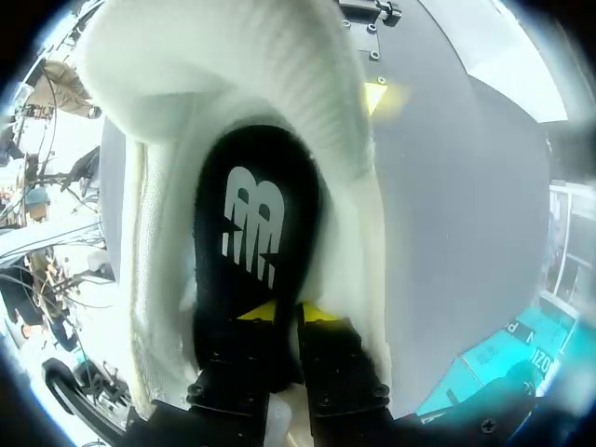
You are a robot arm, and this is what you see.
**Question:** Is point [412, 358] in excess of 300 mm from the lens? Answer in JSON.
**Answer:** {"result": false}

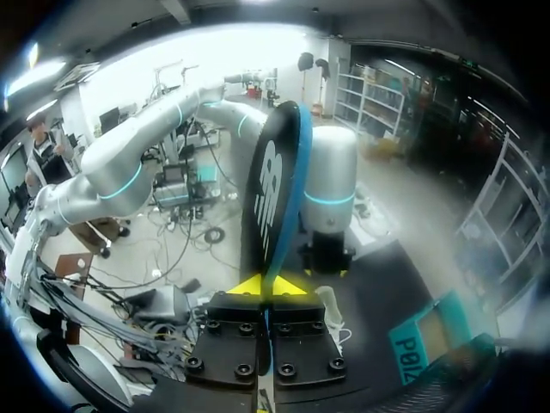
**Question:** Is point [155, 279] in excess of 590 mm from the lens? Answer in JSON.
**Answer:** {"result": true}

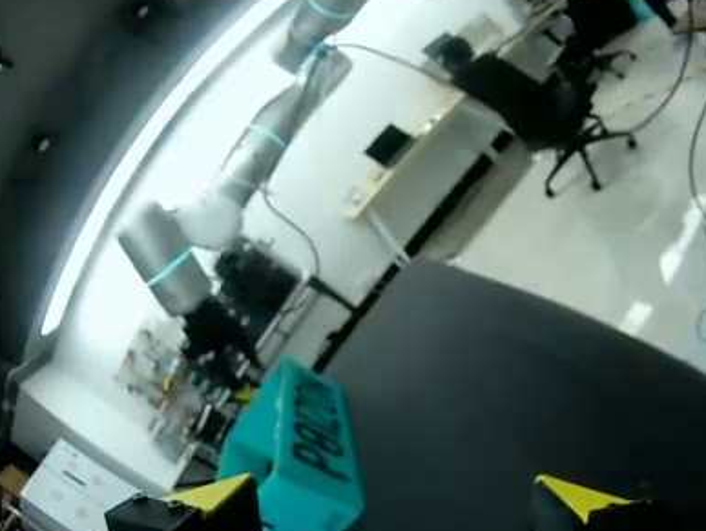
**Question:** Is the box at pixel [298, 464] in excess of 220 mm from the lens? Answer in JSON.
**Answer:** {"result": true}

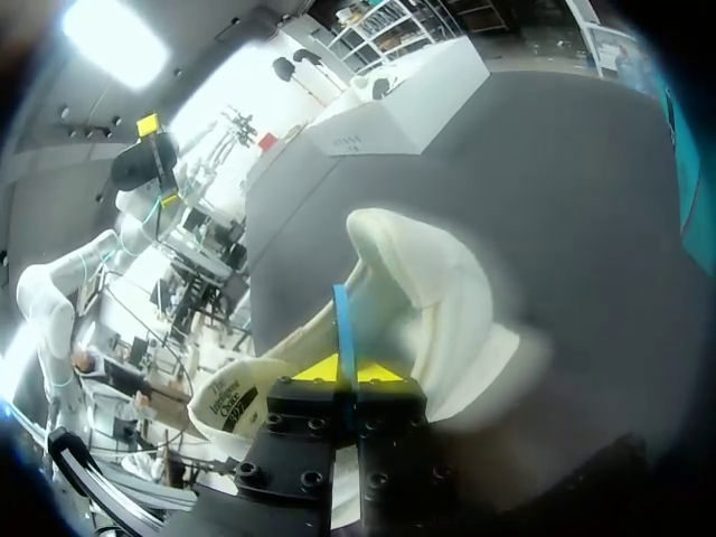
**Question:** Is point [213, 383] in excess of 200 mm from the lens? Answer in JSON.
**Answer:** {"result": false}

